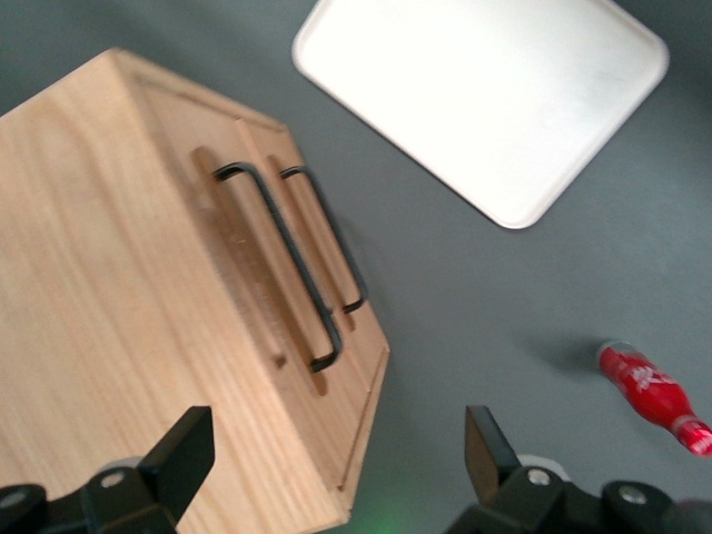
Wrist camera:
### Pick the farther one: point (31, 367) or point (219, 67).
point (219, 67)

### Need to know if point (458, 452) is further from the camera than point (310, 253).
Yes.

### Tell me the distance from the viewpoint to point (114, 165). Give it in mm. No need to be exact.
264

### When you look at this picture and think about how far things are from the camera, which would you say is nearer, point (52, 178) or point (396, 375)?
point (52, 178)

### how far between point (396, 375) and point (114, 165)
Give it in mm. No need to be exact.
466

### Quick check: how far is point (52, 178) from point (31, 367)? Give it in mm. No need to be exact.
139

